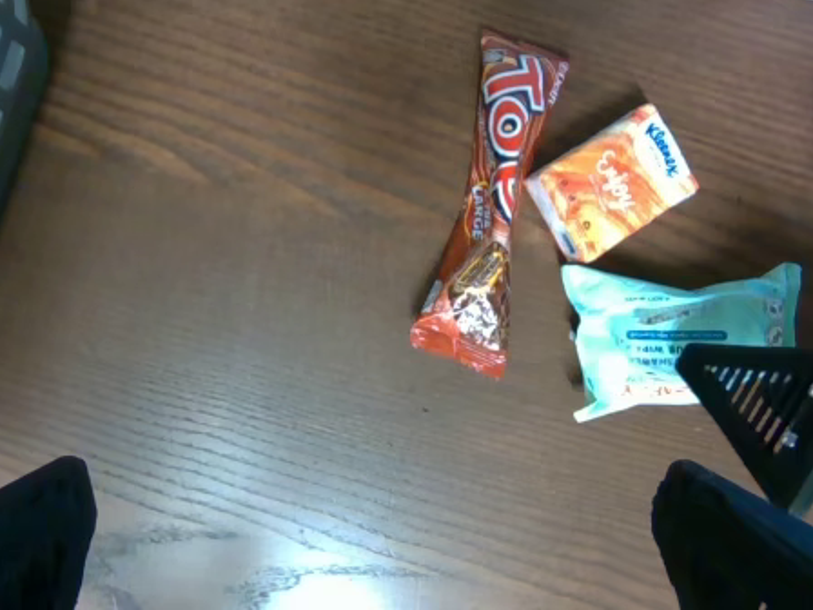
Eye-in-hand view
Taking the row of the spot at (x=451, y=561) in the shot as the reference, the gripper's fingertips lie above it.
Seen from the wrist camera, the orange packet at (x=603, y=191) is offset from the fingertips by 117 mm to the right.
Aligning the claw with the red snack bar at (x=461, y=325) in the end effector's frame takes 46 mm to the right and 79 mm down.
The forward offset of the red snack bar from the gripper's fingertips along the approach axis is 190 mm.
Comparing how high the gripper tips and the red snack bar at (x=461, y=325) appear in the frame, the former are lower.
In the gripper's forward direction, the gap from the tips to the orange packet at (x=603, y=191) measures 217 mm.
